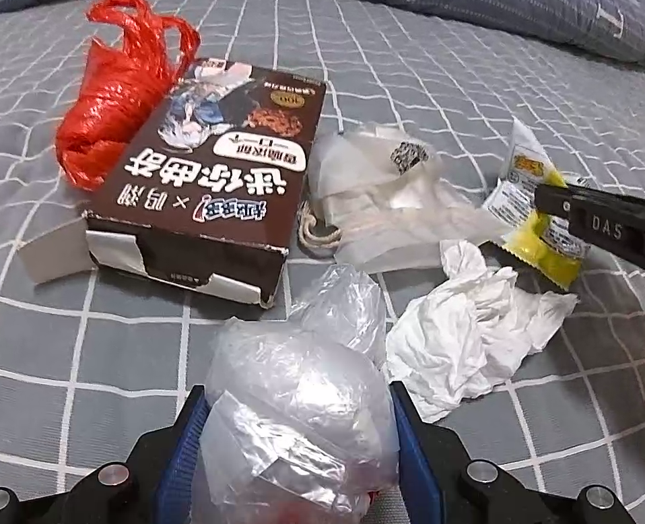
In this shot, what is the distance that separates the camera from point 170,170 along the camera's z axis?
173mm

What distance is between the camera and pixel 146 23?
0.751 feet

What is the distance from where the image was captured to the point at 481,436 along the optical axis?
0.153m

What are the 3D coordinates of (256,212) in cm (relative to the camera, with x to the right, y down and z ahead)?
(-2.7, -2.0, 16.7)

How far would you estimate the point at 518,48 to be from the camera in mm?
631

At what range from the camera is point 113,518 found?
5.7 cm

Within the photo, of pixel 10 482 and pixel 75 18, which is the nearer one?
pixel 10 482

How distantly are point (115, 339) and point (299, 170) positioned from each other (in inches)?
4.44

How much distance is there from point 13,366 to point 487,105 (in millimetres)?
444

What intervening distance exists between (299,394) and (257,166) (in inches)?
4.92

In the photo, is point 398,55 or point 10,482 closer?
point 10,482

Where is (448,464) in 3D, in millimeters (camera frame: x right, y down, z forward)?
(27, 42, 77)

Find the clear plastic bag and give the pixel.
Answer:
[293, 435]

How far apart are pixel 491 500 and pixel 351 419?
0.113ft

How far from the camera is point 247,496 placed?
0.249ft

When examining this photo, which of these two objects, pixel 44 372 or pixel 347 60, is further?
pixel 347 60

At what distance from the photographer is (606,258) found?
253 mm

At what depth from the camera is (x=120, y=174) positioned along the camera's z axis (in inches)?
6.61
